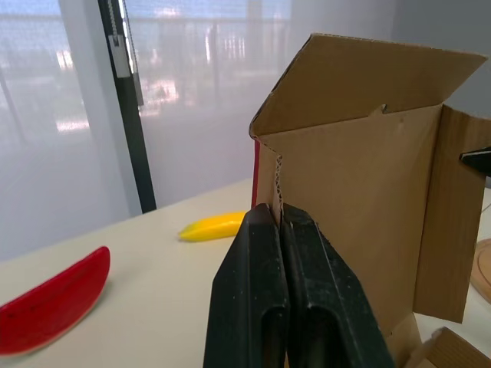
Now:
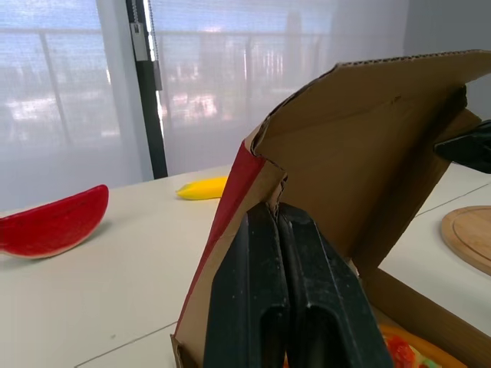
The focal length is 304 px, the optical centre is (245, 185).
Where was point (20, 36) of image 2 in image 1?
out of view
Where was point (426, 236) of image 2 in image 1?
hidden
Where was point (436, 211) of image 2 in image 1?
hidden
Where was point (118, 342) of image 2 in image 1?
out of view
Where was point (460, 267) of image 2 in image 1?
out of view
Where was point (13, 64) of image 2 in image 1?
out of view
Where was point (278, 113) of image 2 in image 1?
on the gripper
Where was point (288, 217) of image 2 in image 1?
on the gripper
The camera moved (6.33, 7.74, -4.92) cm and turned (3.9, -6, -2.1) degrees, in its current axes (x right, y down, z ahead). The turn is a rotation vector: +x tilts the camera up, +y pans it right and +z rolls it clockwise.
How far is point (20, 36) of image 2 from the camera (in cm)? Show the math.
In image 1: out of view, so can't triangulate
Depth ≈ 60.2 cm
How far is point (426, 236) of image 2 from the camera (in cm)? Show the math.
In image 1: hidden, so can't triangulate
Depth ≈ 39.5 cm
